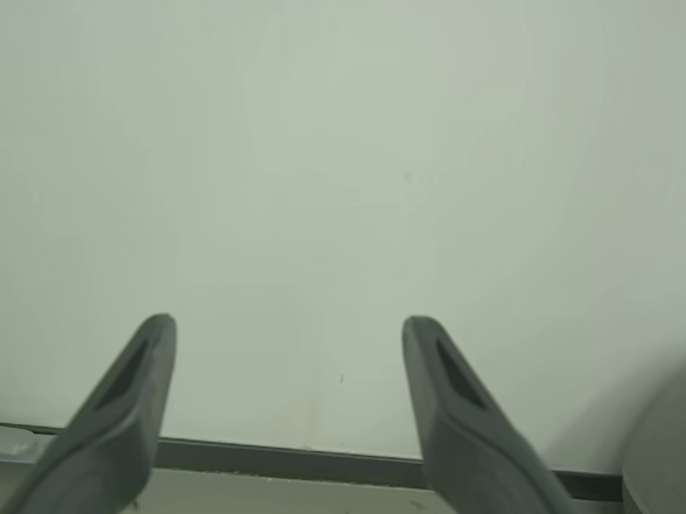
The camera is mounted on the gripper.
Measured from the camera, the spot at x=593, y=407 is 28.8 in away.
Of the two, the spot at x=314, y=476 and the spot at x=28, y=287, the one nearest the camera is the spot at x=28, y=287.
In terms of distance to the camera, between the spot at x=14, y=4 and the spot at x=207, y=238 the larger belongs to the spot at x=207, y=238.
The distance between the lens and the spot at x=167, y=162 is 20.5 in.
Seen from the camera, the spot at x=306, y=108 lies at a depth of 20.3 in.
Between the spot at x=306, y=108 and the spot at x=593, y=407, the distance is 20.4 in.
